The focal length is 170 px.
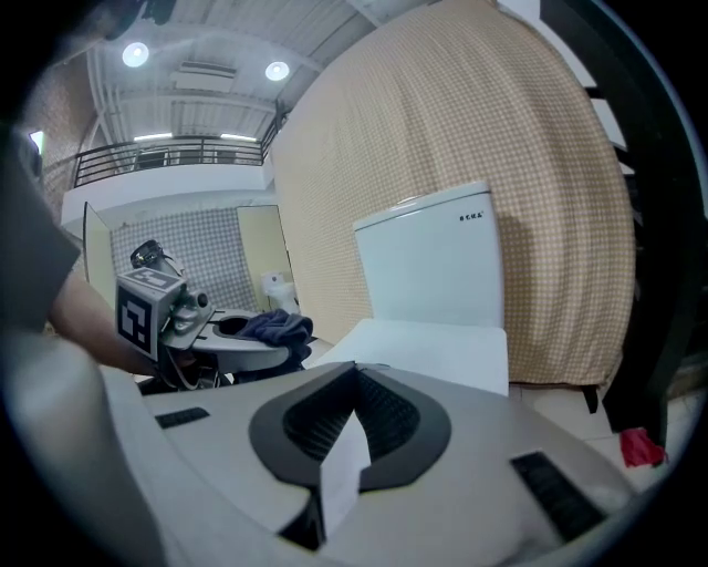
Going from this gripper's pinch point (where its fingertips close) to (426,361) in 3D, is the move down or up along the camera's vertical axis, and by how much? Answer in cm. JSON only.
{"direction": "down", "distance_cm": 9.2}

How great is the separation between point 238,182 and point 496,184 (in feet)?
13.643

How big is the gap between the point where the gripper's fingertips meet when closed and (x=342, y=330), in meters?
0.923

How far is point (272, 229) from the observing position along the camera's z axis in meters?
2.601

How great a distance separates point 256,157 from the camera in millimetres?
3131

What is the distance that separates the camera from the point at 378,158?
1.975 feet

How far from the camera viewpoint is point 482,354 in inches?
9.19

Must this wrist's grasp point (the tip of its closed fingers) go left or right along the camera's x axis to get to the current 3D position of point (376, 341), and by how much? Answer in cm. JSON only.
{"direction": "right", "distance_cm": 5.6}

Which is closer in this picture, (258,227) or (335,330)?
(335,330)

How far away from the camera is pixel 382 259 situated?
0.434m

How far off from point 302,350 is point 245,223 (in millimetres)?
2907

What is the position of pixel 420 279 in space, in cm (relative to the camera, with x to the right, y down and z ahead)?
(15.3, -0.3, 37.6)

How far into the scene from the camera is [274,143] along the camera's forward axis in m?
1.167

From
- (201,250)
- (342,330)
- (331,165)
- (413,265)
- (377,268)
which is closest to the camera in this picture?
(413,265)

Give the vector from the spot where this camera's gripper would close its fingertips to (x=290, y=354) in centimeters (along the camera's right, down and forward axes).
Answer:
(-6.4, 2.8, 6.2)

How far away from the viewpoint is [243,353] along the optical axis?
0.137m

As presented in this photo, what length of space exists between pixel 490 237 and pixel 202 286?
9.728 feet

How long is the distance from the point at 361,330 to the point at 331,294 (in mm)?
577

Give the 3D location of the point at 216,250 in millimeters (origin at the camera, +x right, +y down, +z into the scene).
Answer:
(-2065, -444, 2045)

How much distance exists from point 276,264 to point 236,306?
923 mm

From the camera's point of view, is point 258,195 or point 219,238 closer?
point 219,238

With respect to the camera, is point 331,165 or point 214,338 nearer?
point 214,338

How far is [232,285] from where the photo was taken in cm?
220.8

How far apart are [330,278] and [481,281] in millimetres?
786

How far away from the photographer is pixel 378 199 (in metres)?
0.644

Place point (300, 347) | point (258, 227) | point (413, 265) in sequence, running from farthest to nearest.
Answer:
point (258, 227) → point (413, 265) → point (300, 347)

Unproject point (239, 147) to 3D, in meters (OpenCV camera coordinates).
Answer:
(-2.756, -3.161, 2.870)
